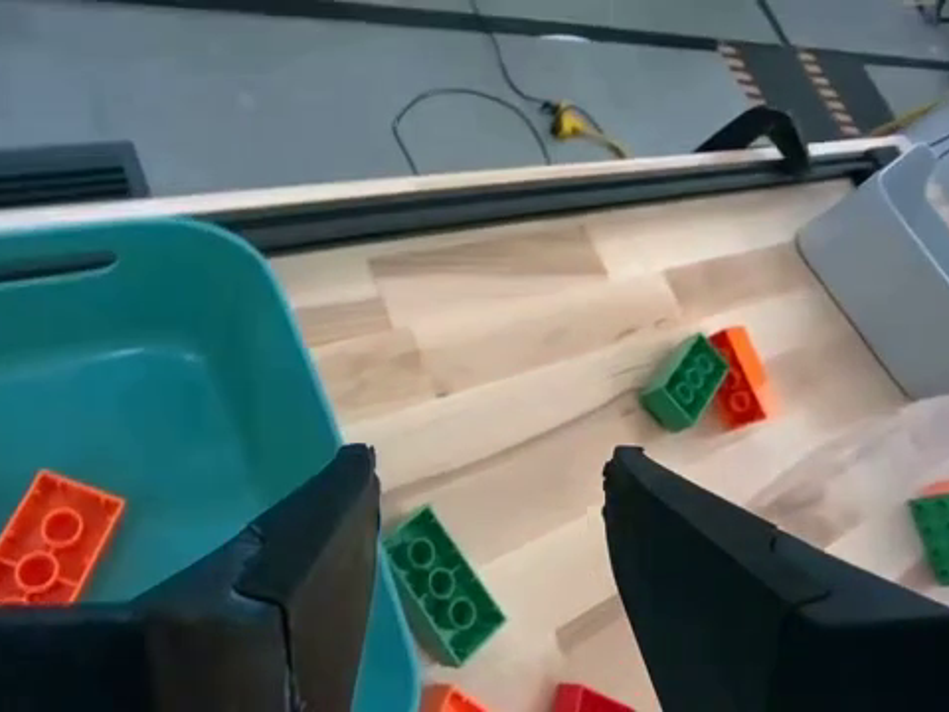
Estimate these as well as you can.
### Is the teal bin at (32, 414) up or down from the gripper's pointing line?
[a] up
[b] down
[b]

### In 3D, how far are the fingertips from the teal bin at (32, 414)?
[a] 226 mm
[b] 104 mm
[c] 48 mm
[a]

